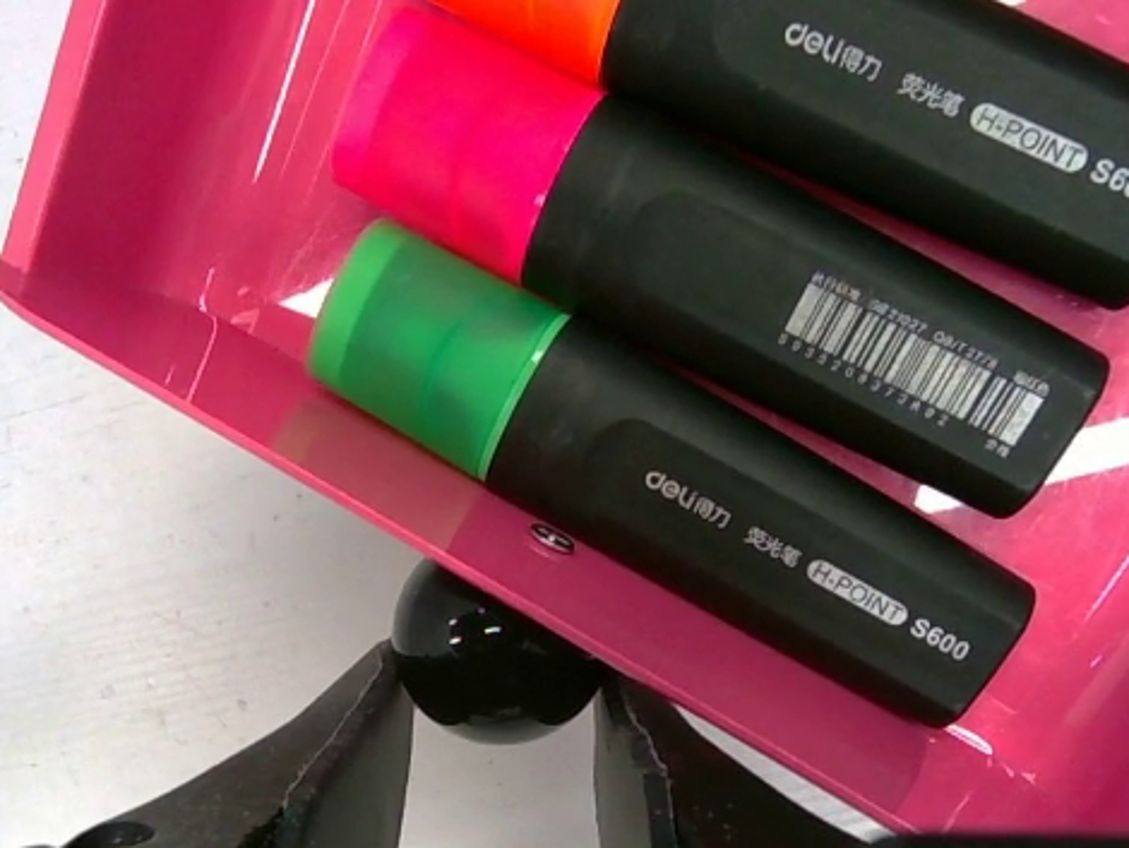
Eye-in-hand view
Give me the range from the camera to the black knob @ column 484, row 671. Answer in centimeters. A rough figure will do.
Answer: About 12 cm.
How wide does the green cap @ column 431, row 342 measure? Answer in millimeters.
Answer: Close to 31 mm.
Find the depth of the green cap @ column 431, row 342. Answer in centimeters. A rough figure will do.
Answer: About 13 cm.
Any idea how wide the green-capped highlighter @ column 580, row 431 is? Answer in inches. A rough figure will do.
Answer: Approximately 1 in.
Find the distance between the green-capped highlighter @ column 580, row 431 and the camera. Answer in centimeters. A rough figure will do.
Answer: It's roughly 13 cm from the lens.
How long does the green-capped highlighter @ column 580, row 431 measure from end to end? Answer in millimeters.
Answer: Approximately 104 mm.
